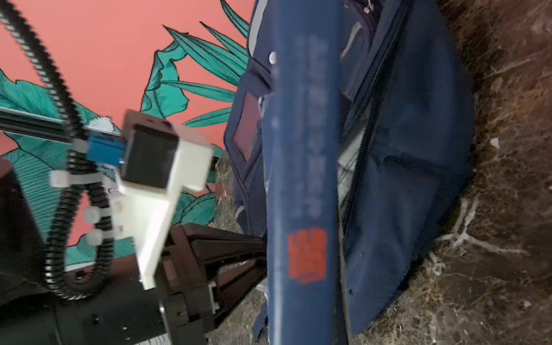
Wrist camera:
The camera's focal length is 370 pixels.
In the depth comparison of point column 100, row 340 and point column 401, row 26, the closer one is point column 100, row 340.
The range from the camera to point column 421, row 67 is 26 cm.
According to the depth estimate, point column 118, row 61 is 72 cm from the camera.
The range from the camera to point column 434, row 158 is 24 cm.
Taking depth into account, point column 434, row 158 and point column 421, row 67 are 6 cm apart.
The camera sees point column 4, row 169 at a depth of 20 cm.
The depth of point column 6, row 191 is 19 cm.
